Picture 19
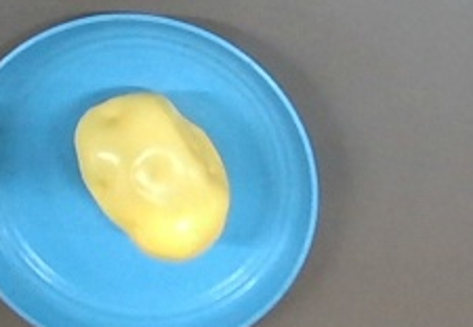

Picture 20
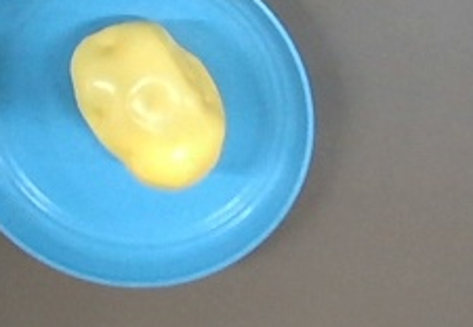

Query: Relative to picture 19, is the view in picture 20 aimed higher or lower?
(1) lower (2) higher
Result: (1) lower
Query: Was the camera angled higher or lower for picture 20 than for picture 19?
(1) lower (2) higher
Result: (1) lower
